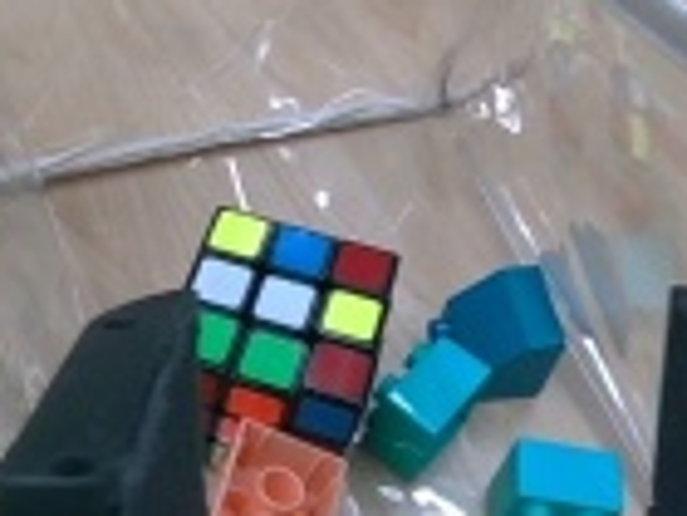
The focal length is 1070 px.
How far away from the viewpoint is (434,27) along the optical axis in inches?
18.36

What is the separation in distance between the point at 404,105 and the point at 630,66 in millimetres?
114

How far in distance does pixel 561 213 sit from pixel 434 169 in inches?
2.04

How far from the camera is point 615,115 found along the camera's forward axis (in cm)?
45.3

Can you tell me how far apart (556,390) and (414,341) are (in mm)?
51

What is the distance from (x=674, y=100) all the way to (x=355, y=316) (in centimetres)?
23.7

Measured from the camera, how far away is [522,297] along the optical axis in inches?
13.47

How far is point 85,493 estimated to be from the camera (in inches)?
2.72

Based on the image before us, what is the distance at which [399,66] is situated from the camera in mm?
447

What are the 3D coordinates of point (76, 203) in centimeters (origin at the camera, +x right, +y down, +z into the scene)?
(-9.4, -1.9, 37.6)

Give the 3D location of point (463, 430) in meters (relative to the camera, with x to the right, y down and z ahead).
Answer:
(0.039, 0.056, 0.345)

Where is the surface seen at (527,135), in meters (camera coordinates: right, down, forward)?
(0.075, -0.049, 0.436)

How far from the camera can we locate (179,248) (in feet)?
1.22

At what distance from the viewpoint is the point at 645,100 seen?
0.46 meters

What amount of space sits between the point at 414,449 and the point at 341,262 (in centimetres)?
6.1

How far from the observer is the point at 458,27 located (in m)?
0.47

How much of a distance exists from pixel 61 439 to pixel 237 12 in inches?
15.51

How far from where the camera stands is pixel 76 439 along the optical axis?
7.5cm
